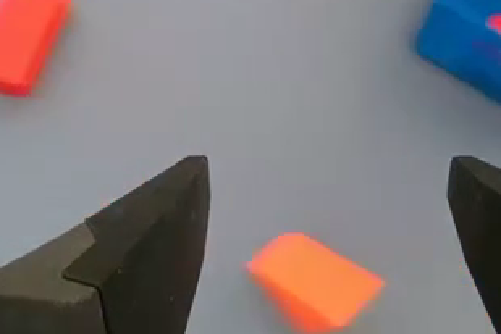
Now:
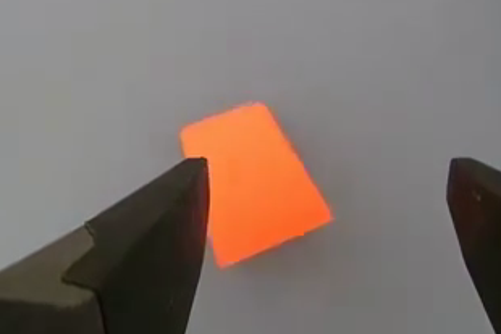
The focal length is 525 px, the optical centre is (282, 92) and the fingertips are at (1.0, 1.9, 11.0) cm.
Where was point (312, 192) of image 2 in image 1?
[362, 273]
